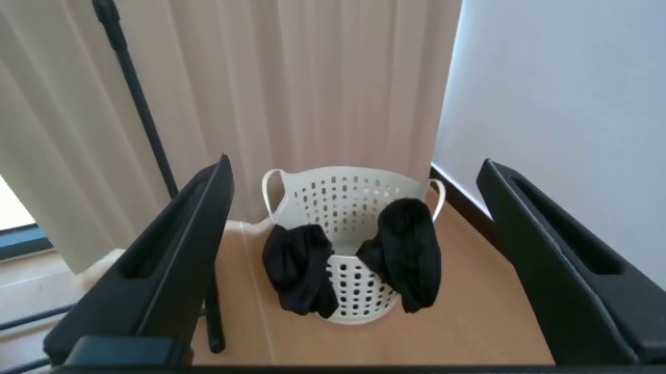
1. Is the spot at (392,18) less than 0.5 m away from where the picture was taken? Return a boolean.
False
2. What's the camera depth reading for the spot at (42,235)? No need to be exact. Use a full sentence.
In camera coordinates, the spot at (42,235) has a depth of 1.19 m.
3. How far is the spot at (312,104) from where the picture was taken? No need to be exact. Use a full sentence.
The distance between the lens and the spot at (312,104) is 1.07 m.
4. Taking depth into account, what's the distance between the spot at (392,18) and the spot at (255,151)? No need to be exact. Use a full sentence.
A straight line from the spot at (392,18) to the spot at (255,151) would be 0.59 m long.
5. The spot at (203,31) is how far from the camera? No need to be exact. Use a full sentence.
Seen from the camera, the spot at (203,31) lies at a depth of 0.87 m.
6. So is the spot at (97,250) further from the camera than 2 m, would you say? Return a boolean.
False
